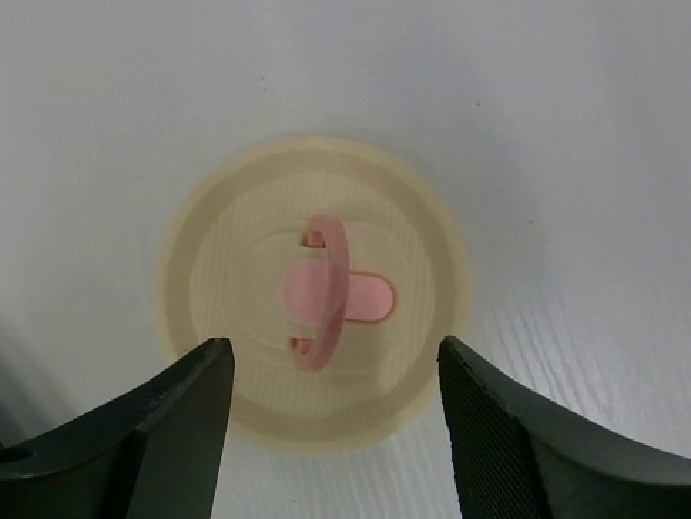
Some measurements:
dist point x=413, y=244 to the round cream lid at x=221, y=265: 7 cm.
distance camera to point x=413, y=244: 20 cm.
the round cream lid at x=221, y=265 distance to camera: 20 cm.
